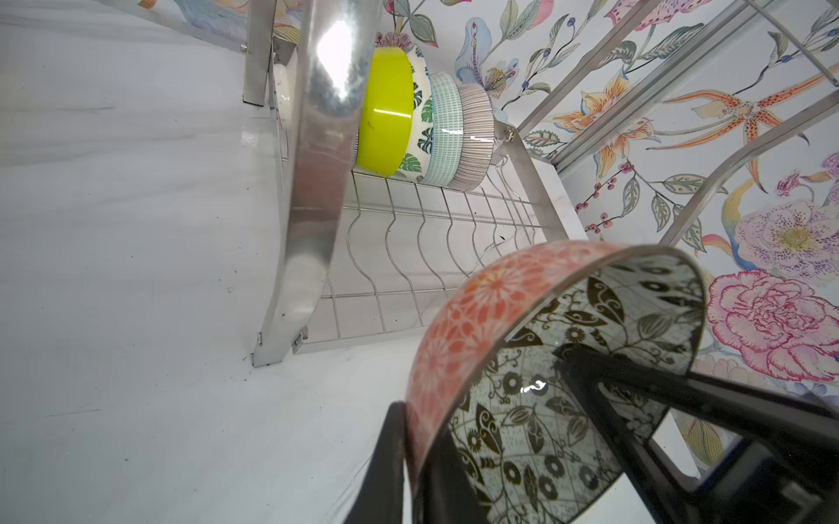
fingertip advance needed to reach the bowl at [389, 99]: 8.5 inches.
offset from gripper axis to the bowl at [389, 99]: Left: 0.7 inches and up: 3.4 inches.
